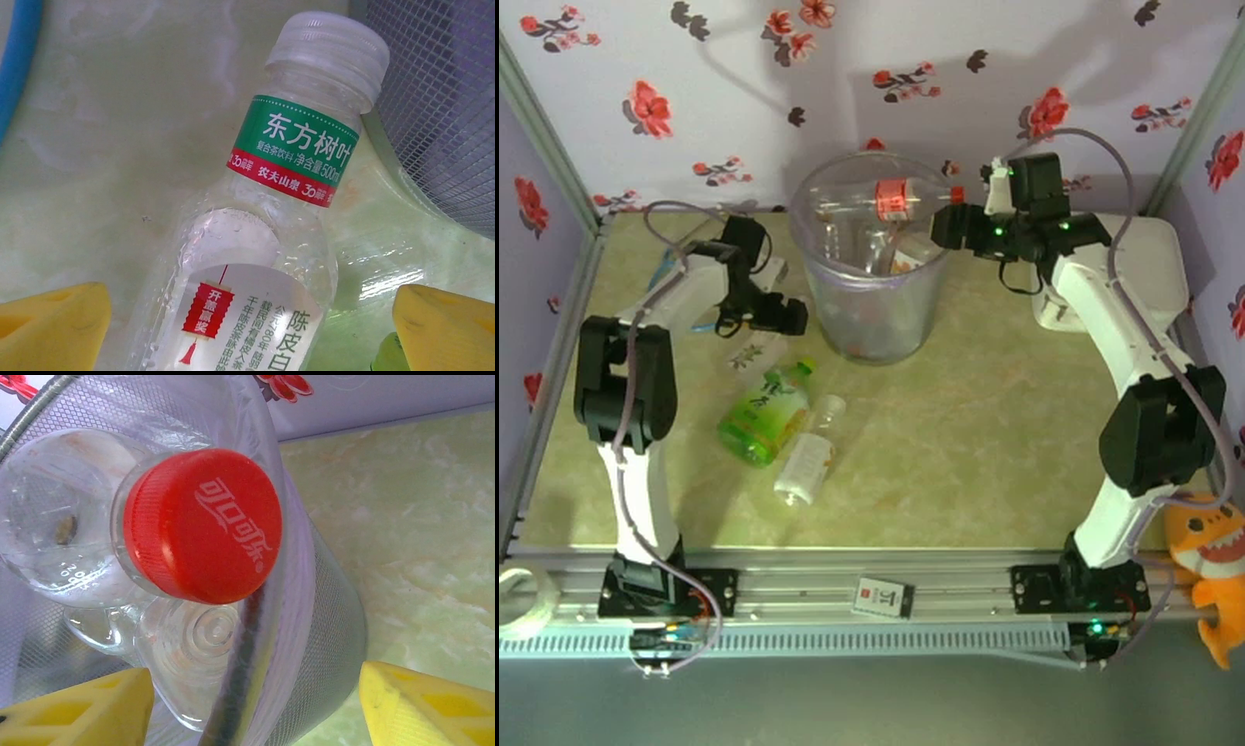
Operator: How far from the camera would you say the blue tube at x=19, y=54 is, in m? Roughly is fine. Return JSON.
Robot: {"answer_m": 0.12}
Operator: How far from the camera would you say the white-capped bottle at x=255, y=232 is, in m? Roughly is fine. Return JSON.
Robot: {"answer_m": 0.09}
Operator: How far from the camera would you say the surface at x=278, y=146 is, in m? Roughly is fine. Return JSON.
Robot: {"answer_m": 0.09}
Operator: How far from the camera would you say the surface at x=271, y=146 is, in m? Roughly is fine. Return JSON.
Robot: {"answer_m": 0.09}
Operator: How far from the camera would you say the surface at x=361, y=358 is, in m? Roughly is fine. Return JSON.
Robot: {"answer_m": 0.17}
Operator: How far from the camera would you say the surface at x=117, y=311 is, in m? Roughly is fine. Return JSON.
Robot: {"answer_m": 0.15}
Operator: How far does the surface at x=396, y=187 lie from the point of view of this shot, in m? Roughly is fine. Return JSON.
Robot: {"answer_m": 0.16}
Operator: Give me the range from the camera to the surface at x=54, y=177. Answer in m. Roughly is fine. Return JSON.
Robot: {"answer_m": 0.13}
